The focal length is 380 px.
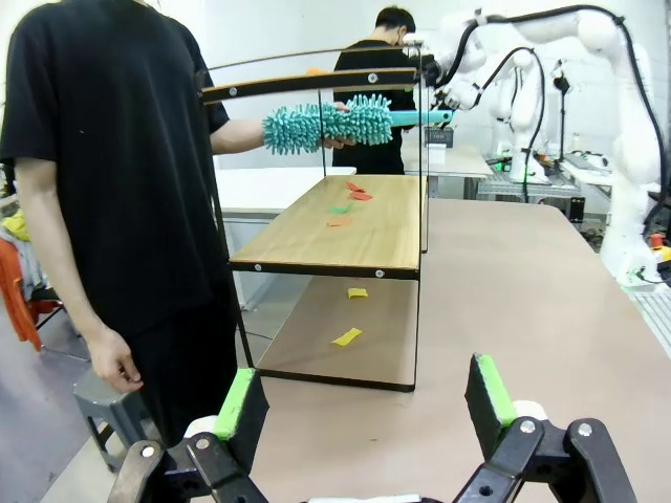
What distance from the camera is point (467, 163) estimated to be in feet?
6.410

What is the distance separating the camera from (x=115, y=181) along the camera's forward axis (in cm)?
47.1

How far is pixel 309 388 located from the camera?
436 millimetres

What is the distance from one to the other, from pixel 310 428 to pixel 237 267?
0.189 m

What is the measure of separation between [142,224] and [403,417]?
45.8 centimetres

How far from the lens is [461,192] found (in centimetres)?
303.6

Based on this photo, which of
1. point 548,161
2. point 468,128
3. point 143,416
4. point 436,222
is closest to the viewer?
point 436,222

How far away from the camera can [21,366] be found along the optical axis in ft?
5.469

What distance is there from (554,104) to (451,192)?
45.60 inches

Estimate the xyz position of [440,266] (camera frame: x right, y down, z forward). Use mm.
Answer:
(185, -5, 699)

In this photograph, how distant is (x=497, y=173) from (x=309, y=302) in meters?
1.931

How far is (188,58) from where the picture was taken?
592 millimetres

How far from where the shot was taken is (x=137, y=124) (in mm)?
483

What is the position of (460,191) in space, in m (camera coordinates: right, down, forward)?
(0.994, -0.661, 3.048)

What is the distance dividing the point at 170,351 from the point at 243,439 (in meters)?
0.583

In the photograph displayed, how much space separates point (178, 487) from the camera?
0.089 meters

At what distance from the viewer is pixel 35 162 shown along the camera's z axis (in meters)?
0.368

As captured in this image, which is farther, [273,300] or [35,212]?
[273,300]

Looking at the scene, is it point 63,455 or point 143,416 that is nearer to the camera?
point 143,416

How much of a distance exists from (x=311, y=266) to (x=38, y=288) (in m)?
2.149

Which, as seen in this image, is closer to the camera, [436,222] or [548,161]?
[436,222]

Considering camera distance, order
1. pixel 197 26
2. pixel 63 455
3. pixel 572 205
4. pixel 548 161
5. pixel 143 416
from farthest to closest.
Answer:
pixel 548 161 → pixel 572 205 → pixel 197 26 → pixel 63 455 → pixel 143 416

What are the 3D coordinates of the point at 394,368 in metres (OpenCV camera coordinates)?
(0.065, 0.125, 0.461)
